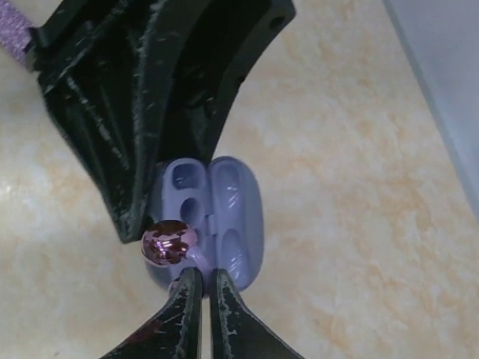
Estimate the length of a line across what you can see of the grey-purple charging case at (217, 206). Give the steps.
Real size ~ 5.6 cm
Endpoints: (167, 165), (263, 244)
Apparent size = sqrt((263 - 167)**2 + (244 - 165)**2) = 124 px
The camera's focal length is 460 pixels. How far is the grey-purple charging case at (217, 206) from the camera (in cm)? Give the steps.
Distance = focal length * real size / apparent size = 460 * 5.6 / 124 = 20.8 cm
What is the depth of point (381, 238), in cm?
54.1
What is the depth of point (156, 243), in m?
0.14
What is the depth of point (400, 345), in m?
0.50
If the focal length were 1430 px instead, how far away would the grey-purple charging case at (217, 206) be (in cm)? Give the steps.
Distance = focal length * real size / apparent size = 1430 * 5.6 / 124 = 64.6 cm
